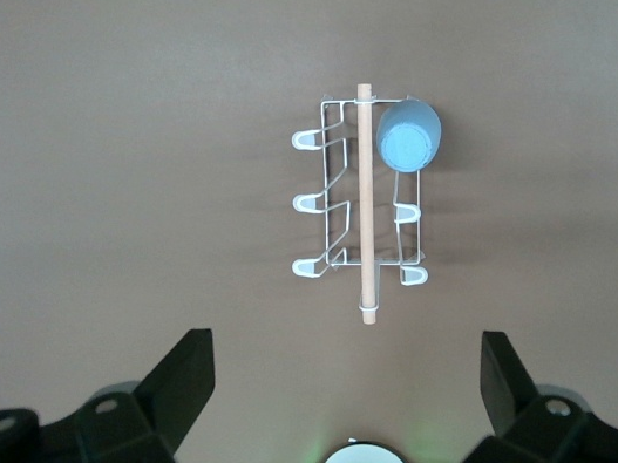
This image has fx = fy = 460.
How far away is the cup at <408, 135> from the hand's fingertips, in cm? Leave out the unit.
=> 32.4
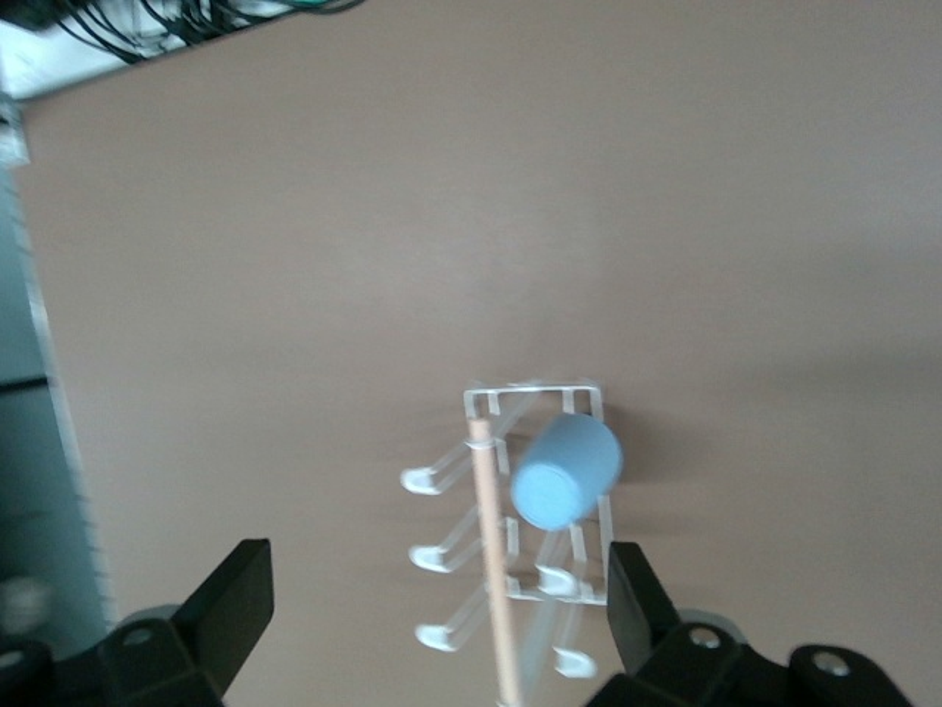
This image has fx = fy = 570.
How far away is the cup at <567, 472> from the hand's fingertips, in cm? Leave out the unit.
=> 26.4
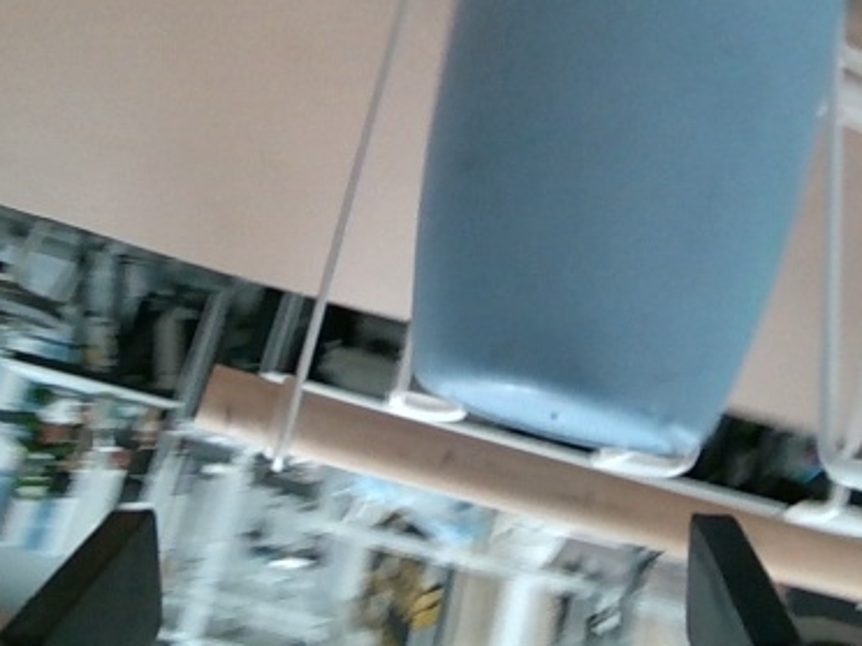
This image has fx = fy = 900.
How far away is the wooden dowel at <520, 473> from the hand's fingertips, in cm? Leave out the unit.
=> 3.3
